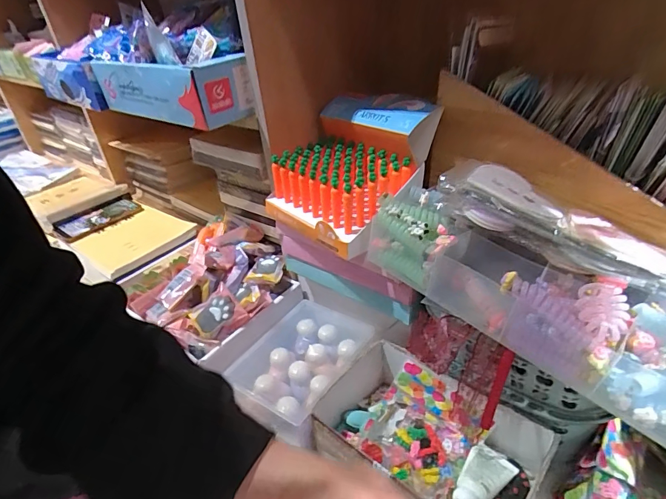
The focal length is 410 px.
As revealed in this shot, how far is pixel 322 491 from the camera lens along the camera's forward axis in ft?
0.776

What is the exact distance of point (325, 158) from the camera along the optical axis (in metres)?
0.536

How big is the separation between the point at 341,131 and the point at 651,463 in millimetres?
531

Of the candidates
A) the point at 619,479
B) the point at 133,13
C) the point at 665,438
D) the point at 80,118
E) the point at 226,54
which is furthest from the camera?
the point at 80,118

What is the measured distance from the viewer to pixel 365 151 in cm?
54.5

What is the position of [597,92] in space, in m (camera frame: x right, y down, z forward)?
(0.273, -0.162, 0.428)

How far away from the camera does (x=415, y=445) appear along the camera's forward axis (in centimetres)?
49.0

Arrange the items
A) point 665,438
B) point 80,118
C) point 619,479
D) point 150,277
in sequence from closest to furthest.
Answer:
point 665,438 → point 619,479 → point 150,277 → point 80,118

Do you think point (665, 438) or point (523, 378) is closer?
point (665, 438)

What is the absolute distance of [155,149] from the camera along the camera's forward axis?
3.093ft

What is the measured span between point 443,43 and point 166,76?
41.2cm

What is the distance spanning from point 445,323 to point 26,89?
1.370 metres

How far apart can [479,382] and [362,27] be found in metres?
0.513

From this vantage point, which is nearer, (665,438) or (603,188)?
(665,438)

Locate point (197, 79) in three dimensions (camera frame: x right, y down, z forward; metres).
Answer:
(-0.161, -0.203, 0.494)

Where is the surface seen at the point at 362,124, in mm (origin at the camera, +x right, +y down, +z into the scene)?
(37, -161, 533)

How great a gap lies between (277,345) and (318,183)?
257 millimetres

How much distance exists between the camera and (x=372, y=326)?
1.950 feet

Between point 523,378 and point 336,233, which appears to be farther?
point 336,233

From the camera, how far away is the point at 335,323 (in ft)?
2.051

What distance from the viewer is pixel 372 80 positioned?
3.007ft

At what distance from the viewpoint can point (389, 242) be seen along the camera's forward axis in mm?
457

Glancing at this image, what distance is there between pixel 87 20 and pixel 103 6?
4.5 cm
